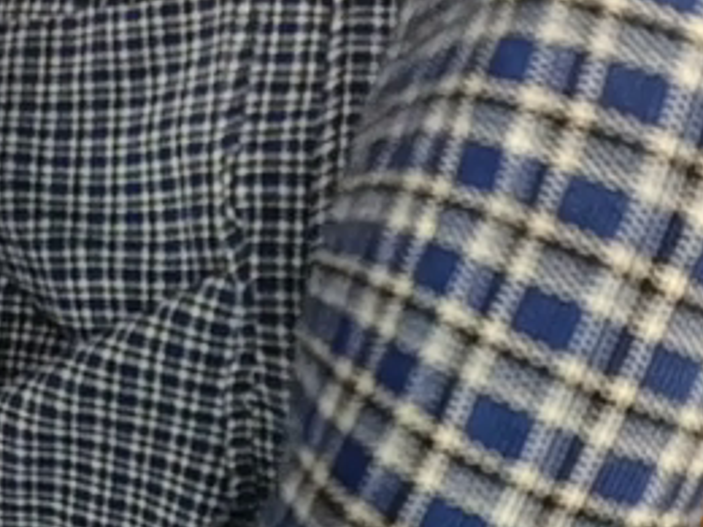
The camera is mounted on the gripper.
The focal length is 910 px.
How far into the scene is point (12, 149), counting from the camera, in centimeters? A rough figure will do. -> 20 centimeters
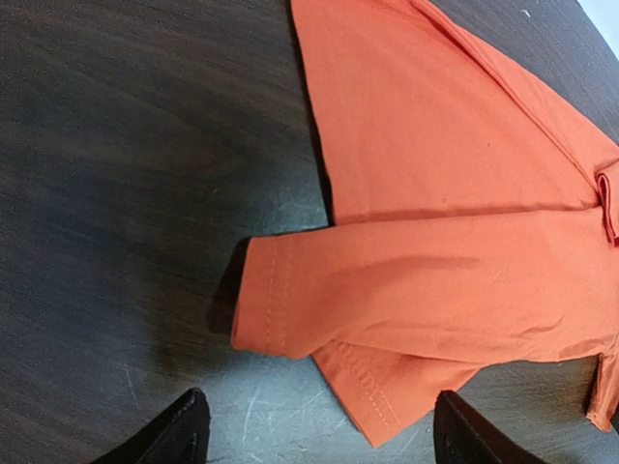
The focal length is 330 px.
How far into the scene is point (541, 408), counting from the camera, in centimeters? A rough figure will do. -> 22 centimeters
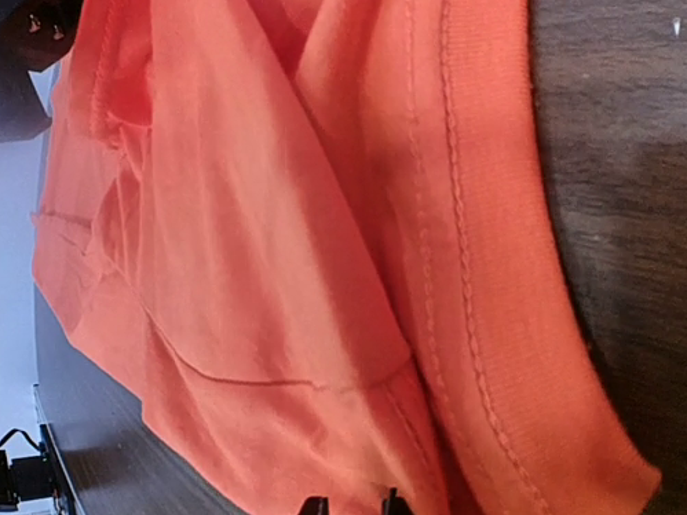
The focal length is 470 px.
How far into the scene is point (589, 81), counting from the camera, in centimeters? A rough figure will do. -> 7 centimeters
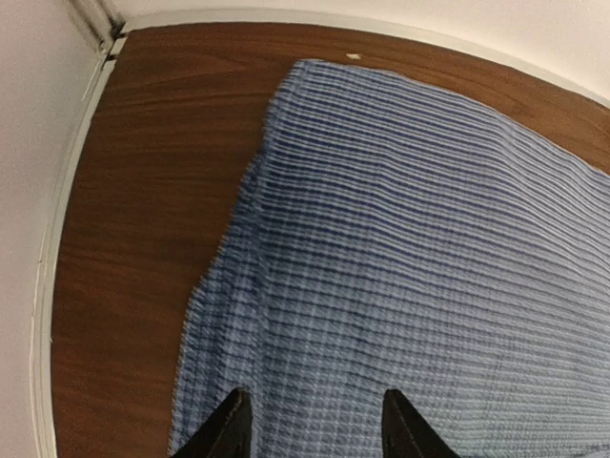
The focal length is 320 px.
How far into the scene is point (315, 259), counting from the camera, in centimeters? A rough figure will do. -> 19 centimeters
